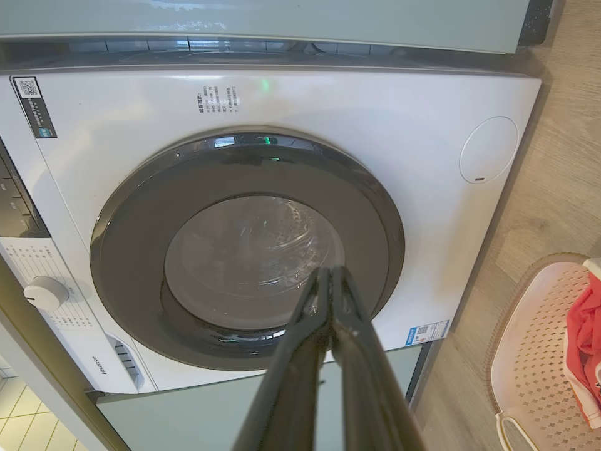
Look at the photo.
what depth is the surface at (192, 261) at
a) 962 millimetres
b) 524 millimetres
c) 1765 millimetres
d) 3239 millimetres
=> b
what is distance of the surface at (581, 296) to the camera
a) 365 millimetres
b) 566 millimetres
=> a
Could you work out the distance between the surface at (581, 296) and the surface at (29, 183)?
a) 279 millimetres
b) 452 millimetres
c) 734 millimetres
=> c
Let me know the depth of the surface at (386, 224).
a) 4342 millimetres
b) 2075 millimetres
c) 992 millimetres
d) 474 millimetres
=> d
Distance of the surface at (429, 121) relative to the surface at (386, 224)?
a) 167 millimetres
b) 274 millimetres
=> a
